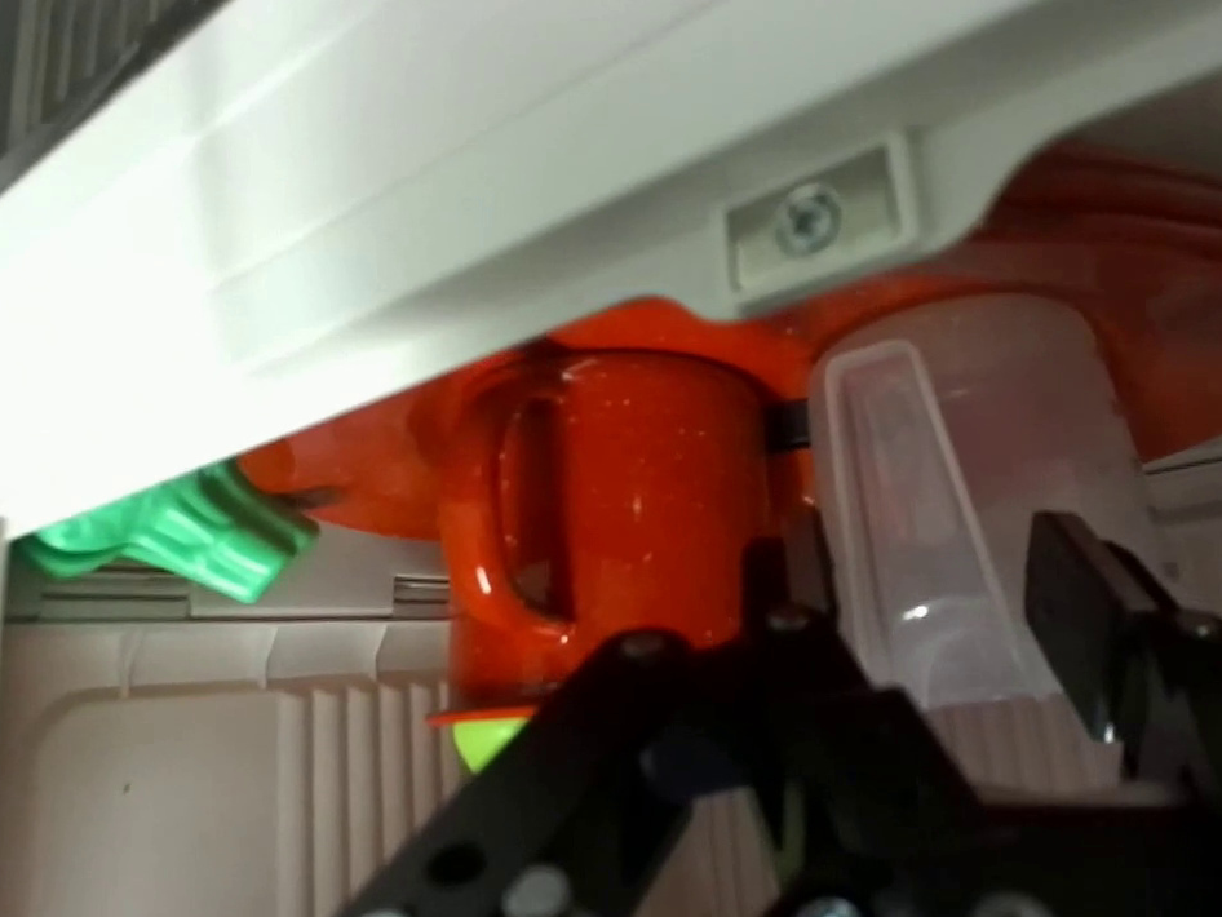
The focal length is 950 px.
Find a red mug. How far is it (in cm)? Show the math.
Pixel: (652, 466)
Opposite edges: (441, 536), (768, 511)
Size in the image = √((768 - 441)² + (536 - 511)²) = 328 px
Actual size ≈ 7.4 cm
Depth = focal length · actual size / size in the image = 950 · 7.4 / 328 = 21.4 cm
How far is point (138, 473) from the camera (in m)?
0.16
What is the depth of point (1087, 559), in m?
0.15
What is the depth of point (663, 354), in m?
0.21
